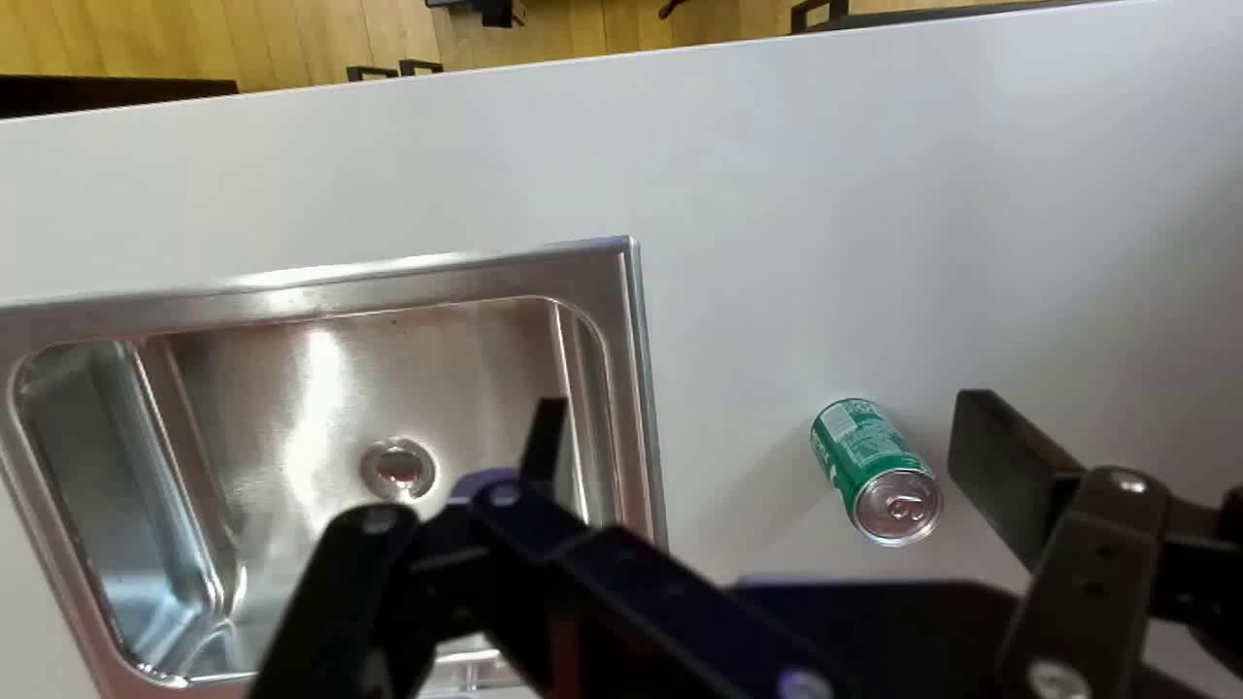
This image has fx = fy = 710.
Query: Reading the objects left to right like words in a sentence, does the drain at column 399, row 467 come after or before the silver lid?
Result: Before.
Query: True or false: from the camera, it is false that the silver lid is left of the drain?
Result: True.
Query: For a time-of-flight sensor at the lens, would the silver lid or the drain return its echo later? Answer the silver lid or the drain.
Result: The drain.
